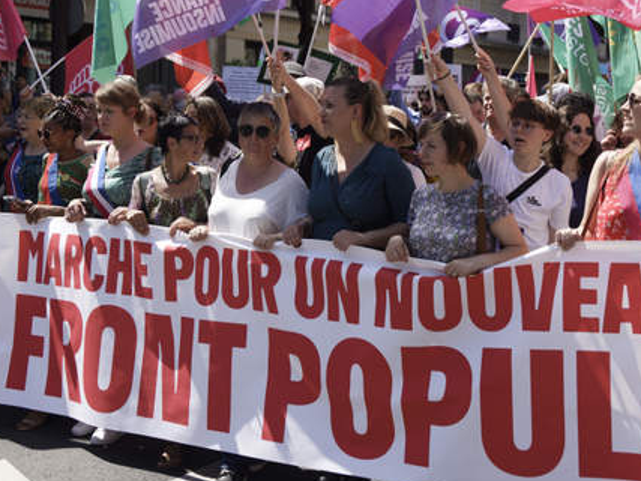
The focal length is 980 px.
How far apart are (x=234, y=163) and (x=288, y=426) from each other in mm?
1302

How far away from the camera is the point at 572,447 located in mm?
3886

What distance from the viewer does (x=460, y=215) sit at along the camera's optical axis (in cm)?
402

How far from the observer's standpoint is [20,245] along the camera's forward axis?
542 cm

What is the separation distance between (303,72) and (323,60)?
17 cm

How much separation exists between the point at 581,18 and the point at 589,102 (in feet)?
10.7

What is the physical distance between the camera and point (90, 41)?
28.1 feet

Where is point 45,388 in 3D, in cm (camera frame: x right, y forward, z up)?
(-143, 521, -77)

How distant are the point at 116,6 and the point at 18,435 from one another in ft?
12.2

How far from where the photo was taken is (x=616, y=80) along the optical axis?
7902 mm

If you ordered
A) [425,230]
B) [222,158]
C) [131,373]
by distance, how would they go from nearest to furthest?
[425,230], [131,373], [222,158]

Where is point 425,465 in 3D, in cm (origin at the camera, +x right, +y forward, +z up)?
(43, 406, -92)

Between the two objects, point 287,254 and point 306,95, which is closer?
point 287,254

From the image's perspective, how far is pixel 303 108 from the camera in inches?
210

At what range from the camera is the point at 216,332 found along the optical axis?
4680 mm

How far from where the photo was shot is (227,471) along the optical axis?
4.51 meters

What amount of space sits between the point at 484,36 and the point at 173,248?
3553cm

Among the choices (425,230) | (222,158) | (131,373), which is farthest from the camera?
(222,158)

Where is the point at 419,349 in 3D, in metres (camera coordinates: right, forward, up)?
(0.42, 4.15, -0.46)

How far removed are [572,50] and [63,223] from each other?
504 centimetres

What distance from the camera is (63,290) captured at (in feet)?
17.2

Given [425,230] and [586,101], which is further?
[586,101]
